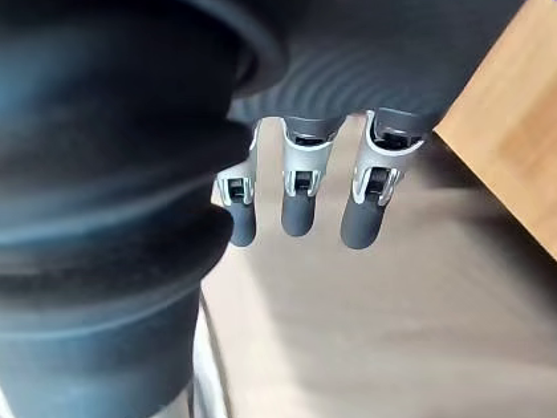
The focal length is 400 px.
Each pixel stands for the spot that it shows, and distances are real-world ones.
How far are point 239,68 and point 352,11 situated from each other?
0.064 feet

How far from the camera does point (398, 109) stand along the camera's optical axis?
9.8cm

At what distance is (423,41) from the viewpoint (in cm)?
7.7

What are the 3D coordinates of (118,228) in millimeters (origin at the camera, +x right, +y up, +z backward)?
(-21, -3, -52)

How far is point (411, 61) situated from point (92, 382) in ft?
0.264

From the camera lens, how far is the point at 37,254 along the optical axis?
0.164 ft

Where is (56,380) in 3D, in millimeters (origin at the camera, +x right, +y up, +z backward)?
(-34, -26, -57)

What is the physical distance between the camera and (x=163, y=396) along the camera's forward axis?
0.066 meters

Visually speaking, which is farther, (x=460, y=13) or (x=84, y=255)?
(x=460, y=13)

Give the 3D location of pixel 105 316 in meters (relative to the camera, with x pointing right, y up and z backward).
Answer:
(-0.024, -0.015, -0.053)

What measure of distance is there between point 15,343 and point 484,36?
95 millimetres

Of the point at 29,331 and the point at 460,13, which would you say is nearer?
the point at 29,331

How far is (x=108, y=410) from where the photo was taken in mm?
61

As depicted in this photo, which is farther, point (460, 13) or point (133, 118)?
point (460, 13)

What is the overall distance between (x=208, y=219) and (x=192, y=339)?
0.078 ft

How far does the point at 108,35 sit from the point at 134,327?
0.040 metres

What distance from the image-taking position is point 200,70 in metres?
0.054

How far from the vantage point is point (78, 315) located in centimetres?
5.2

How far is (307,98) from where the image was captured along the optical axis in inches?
3.37

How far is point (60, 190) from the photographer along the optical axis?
0.149ft

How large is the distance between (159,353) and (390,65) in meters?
0.067
